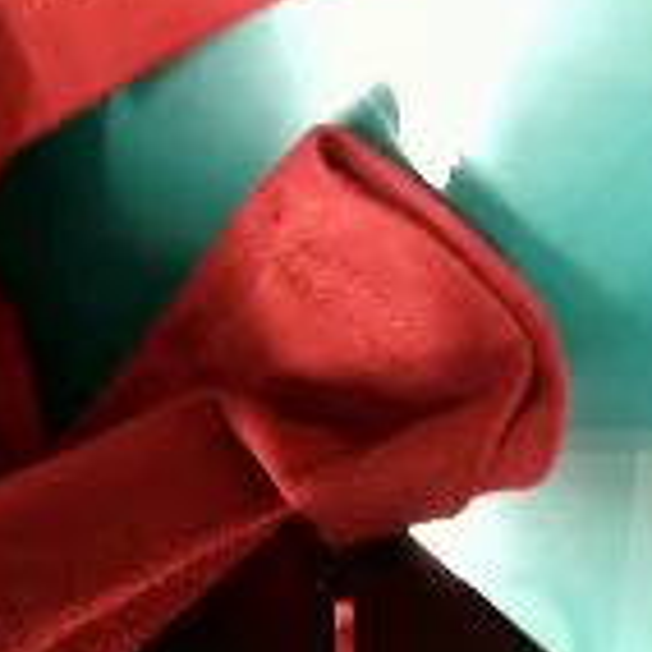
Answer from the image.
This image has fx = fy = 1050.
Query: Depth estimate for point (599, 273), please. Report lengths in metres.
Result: Roughly 0.137 metres.
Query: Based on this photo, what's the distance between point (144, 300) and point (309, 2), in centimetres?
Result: Approximately 5.7 centimetres.
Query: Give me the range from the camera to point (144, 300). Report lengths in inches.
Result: It's about 6.6 inches away.
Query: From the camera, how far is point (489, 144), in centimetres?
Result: Point (489, 144) sits about 13.4 centimetres away.
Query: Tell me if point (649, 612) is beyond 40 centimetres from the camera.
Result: nope
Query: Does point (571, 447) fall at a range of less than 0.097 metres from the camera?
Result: nope
